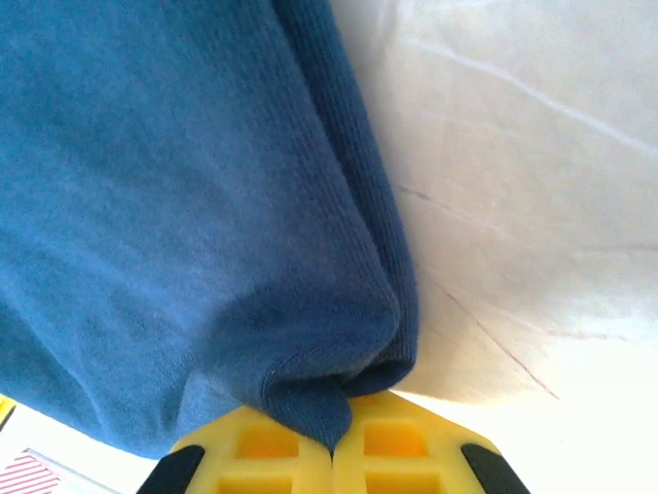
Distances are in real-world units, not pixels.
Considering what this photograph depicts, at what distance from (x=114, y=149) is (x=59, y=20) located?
2.1 cm

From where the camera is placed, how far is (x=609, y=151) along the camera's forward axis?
0.154 ft

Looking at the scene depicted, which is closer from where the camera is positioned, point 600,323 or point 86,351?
point 600,323

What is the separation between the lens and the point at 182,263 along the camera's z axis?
0.079 meters

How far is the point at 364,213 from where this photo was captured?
2.41 inches

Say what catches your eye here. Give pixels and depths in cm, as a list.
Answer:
- hem (308,396): 6.9 cm

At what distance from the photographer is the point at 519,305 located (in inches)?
2.56

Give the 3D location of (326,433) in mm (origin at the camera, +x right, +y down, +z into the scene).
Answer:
(0, 30, 65)

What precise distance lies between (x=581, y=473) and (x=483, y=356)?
37 millimetres

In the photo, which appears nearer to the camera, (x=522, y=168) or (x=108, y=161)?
(x=522, y=168)

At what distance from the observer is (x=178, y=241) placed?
0.252 feet

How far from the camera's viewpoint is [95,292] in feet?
0.332

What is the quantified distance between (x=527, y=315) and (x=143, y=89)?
7.1 centimetres

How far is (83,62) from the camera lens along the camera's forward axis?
6.4 cm

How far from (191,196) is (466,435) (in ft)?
0.198

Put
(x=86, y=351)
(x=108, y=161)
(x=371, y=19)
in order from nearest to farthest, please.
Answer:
1. (x=371, y=19)
2. (x=108, y=161)
3. (x=86, y=351)

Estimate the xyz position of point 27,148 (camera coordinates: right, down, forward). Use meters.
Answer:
(-0.060, -0.020, 0.081)

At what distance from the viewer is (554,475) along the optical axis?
88mm
